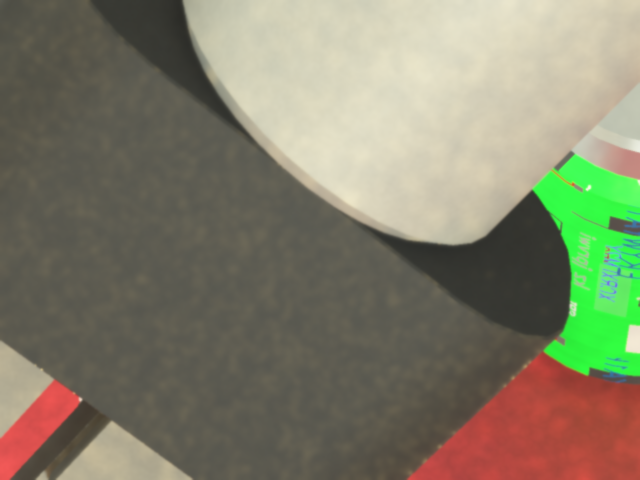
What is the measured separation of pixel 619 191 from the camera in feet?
1.942

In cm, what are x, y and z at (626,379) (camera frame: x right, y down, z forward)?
(8.6, 3.9, 65.6)

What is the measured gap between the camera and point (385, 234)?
30.3 cm

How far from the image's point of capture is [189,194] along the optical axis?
0.988 ft

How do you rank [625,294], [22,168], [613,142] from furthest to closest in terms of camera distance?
1. [625,294]
2. [613,142]
3. [22,168]

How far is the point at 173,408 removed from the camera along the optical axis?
1.043 ft

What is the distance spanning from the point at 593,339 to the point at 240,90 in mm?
364

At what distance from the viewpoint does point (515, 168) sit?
29.8 cm

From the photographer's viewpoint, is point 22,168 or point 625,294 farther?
point 625,294

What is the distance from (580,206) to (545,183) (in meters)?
0.012

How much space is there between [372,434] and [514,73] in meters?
0.059

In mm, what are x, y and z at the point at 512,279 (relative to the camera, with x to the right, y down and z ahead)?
(26, 5, 319)

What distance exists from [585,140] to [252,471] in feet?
0.923

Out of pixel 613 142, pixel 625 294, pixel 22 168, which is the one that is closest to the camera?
pixel 22 168

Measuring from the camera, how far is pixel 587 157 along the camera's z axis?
591 millimetres

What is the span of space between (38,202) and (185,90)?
26mm

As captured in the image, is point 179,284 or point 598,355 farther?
point 598,355

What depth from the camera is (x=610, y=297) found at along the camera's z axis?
62.6cm

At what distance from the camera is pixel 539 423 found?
2.157 feet

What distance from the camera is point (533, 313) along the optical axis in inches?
12.43

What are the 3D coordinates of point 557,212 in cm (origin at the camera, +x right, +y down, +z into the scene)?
(6.2, -0.7, 61.1)

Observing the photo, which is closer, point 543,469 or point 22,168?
point 22,168
